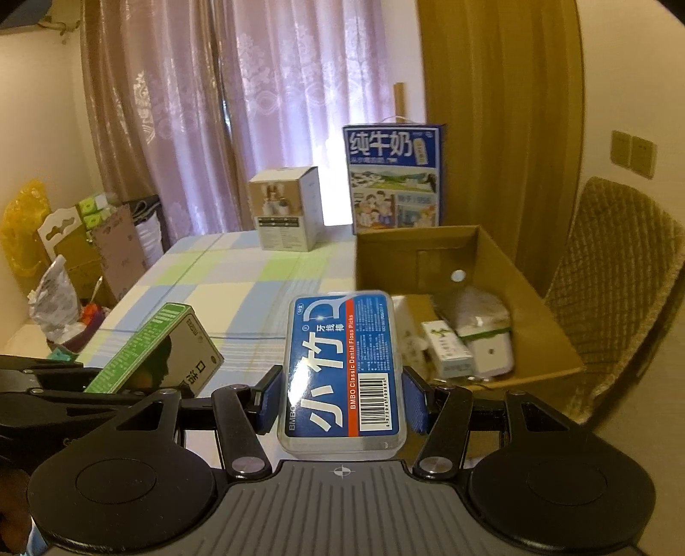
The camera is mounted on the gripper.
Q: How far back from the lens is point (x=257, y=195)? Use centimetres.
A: Point (x=257, y=195) lies at roughly 71.0 centimetres from the camera.
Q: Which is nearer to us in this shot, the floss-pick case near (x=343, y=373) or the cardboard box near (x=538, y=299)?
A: Of the floss-pick case near (x=343, y=373) and the cardboard box near (x=538, y=299), nearest the camera position is the floss-pick case.
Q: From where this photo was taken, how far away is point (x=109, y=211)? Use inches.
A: Measured from the camera, point (x=109, y=211) is 49.7 inches away.
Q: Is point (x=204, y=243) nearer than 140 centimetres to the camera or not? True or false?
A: true
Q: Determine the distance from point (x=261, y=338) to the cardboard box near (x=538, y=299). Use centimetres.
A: Point (x=261, y=338) and the cardboard box near (x=538, y=299) are 42.0 centimetres apart.
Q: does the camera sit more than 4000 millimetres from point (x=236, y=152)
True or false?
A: false
